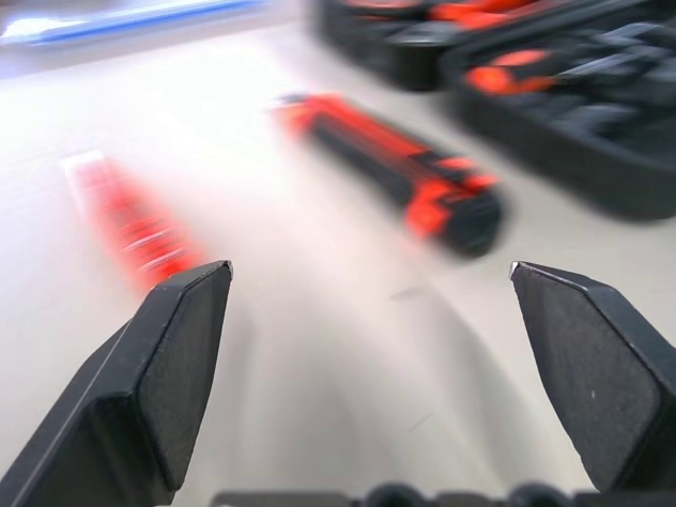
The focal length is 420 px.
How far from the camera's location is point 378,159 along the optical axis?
0.183m

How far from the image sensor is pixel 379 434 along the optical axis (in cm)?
11.2

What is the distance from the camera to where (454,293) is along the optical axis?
0.472 feet

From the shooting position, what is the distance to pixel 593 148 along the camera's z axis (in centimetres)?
16.3

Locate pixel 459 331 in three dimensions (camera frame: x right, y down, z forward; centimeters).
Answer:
(3.9, 2.5, 13.4)

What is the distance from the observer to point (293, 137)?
0.210 meters

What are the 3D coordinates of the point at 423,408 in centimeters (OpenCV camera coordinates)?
(2.4, 4.3, 11.7)

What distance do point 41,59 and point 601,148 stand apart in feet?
1.152

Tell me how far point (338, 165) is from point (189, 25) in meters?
0.208

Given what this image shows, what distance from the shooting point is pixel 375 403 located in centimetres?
11.8

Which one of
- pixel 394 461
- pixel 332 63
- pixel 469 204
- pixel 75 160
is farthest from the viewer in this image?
pixel 332 63

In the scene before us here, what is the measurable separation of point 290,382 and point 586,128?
0.173 m

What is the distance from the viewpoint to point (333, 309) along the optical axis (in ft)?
0.461

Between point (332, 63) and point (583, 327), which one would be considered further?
point (332, 63)

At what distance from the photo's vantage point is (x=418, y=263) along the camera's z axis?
0.505 ft

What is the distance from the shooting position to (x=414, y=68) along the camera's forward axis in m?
0.233

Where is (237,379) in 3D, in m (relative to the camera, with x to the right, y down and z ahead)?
(-0.029, 0.037, 0.123)

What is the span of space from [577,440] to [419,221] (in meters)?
0.101

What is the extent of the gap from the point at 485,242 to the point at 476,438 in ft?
0.234

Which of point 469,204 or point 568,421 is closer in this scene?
point 568,421

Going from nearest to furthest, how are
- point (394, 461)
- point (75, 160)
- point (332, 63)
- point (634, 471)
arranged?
1. point (634, 471)
2. point (394, 461)
3. point (75, 160)
4. point (332, 63)

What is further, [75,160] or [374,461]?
[75,160]

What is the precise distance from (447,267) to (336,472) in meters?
0.079
